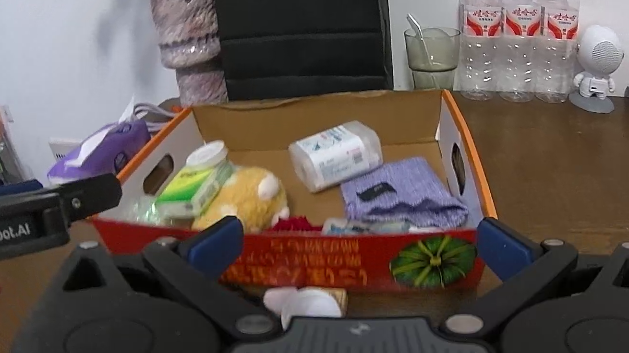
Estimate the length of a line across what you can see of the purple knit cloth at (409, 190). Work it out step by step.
Real span: about 11.1 cm
Edges: (341, 186), (450, 193)
Span in the image = sqrt((450 - 341)^2 + (193 - 186)^2) = 109 px
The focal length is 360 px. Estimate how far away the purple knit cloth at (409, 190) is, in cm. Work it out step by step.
Depth = focal length * real span / span in the image = 360 * 11.1 / 109 = 36.7 cm
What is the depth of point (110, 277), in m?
0.06
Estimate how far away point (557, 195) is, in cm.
32.5
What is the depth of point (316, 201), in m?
0.36
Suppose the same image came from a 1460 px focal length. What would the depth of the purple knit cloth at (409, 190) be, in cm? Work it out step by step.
Depth = focal length * real span / span in the image = 1460 * 11.1 / 109 = 148.7 cm
